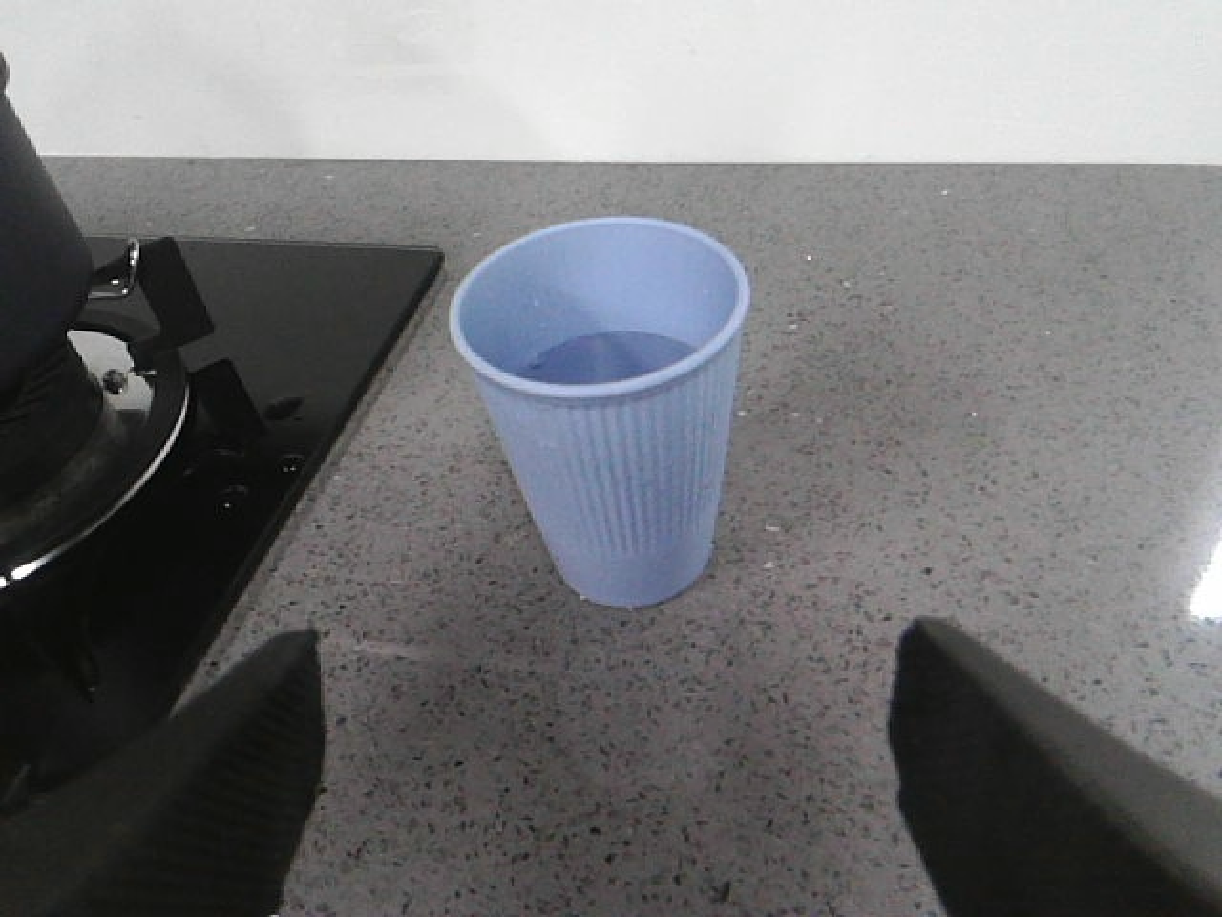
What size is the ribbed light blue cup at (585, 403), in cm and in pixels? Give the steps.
Physical span ≈ 11.4 cm
Endpoints: (560, 572), (613, 219)
Span in pixels = √((613 − 560)² + (572 − 219)²) = 357 px
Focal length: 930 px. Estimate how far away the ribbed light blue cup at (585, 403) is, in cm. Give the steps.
Depth = focal length × physical span / span in pixels = 930 × 11.4 / 357 = 29.7 cm
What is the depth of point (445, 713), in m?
0.291
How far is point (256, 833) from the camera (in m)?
0.088
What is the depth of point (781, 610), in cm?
30.5
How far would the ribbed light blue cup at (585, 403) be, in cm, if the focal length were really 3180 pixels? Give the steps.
Depth = focal length × physical span / span in pixels = 3180 × 11.4 / 357 = 101.5 cm
